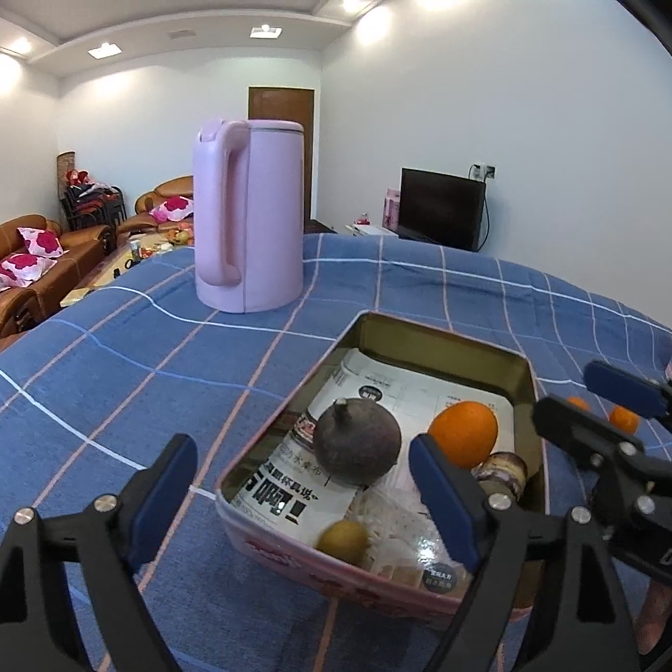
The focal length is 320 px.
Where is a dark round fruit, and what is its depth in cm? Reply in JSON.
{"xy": [357, 437], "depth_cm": 15.2}
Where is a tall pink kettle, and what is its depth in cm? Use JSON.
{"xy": [248, 166], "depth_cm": 26.6}
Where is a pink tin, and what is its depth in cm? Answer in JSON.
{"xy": [446, 355], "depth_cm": 24.6}
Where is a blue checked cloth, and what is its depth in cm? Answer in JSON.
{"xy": [84, 402], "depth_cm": 20.4}
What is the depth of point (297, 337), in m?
0.30
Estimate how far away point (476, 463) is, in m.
0.15
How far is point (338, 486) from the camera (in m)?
0.17
